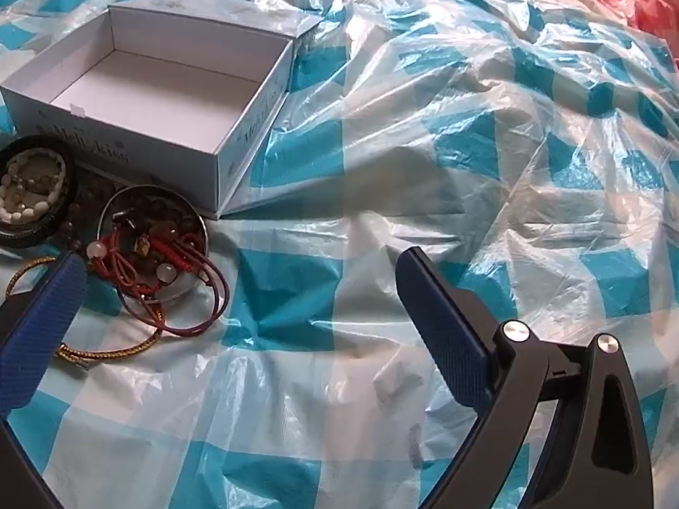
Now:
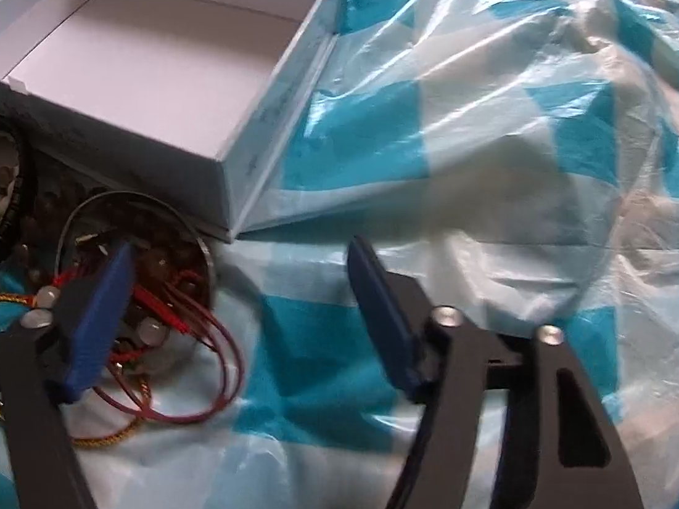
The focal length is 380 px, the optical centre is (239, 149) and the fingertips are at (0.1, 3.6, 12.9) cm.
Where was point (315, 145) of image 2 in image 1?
[271, 160]
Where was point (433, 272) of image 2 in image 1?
[352, 235]
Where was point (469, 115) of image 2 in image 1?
[378, 137]
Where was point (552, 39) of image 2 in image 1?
[449, 85]
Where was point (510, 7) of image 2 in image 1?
[421, 65]
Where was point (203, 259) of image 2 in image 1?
[201, 226]
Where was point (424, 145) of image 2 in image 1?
[344, 156]
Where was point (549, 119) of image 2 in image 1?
[433, 136]
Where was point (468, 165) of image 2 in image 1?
[372, 166]
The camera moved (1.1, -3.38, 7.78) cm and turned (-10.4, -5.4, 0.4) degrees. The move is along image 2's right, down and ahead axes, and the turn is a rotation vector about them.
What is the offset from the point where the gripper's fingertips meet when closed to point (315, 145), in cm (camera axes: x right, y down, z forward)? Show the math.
Same point in image 1: (271, 160)
Lens distortion: small
Without the rotation = (271, 160) rotated by (10.4, 5.4, -0.4) degrees = (308, 90)
Shift in y = 90 - 145 = -55 px
Pixels from centre = 90 - 149 = -59 px
Depth = (focal length × move down - pixels from centre × move ahead) / shift = (380 × (-3.38) - (-59) × 7.78) / (-55) = (-1284.4 - (-459.02)) / (-55) = -825.38 / (-55) = 15.0 cm
Right of the camera = (x - centre x) × depth / focal length = (315 - 239) × 15.0 / 380 = 3.0 cm
Down from the camera = (y - centre y) × depth / focal length = (145 - 149) × 15.0 / 380 = -0.2 cm
Offset = (right, down, depth) - fingertips = (3.0, -0.2, 15.0) - (0.1, 3.6, 12.9) = (2.9, -3.8, 2.1) cm
Between the fingers? no
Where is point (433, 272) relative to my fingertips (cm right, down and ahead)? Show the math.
Same point in image 1: (352, 235)
Lens distortion: too large to triangulate
Depth by eye ≈ 11.8 cm
Right of the camera ≈ 6.9 cm
Down from the camera ≈ 4.4 cm
Offset = (right, down, depth) - fingertips = (6.9, 4.4, 11.8) - (0.1, 3.6, 12.9) = (6.8, 0.8, -1.1) cm
Between the fingers? no
